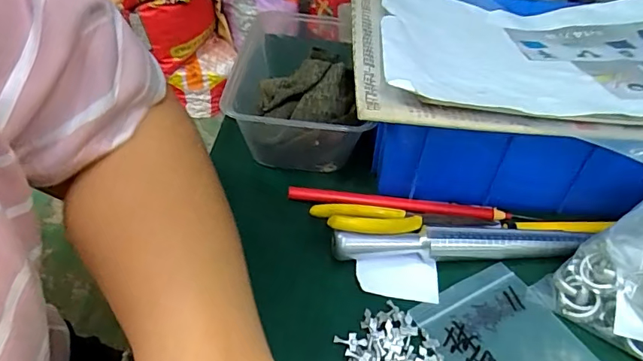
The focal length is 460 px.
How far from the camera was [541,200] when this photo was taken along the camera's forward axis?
0.334 m

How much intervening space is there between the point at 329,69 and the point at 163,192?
0.615ft

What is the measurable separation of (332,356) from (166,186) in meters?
0.129

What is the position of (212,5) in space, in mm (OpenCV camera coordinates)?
(-418, -672, 1785)

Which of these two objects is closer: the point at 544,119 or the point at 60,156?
the point at 60,156

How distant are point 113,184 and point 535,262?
268mm

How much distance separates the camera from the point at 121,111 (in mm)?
216

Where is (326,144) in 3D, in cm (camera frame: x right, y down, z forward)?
(0.4, -2.7, 34.8)

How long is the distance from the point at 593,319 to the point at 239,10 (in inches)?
66.23

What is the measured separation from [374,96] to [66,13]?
163 mm

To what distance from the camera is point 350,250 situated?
296 millimetres

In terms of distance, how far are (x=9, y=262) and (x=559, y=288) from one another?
0.962 feet

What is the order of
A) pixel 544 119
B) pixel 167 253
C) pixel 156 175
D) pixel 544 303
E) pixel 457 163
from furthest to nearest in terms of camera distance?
1. pixel 457 163
2. pixel 544 303
3. pixel 544 119
4. pixel 156 175
5. pixel 167 253

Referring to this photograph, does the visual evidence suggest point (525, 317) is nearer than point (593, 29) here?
Yes

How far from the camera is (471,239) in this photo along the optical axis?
302mm

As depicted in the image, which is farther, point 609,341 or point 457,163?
point 457,163

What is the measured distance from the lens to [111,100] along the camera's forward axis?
8.33 inches

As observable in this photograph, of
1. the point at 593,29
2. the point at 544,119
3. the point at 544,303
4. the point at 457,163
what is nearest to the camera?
the point at 544,119

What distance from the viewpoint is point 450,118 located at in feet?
0.864

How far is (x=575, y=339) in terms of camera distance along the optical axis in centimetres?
27.5

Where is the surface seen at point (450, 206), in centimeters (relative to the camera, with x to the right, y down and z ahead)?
(9.4, 1.9, 33.6)

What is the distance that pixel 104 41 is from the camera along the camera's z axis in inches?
8.08

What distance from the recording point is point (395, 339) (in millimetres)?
264
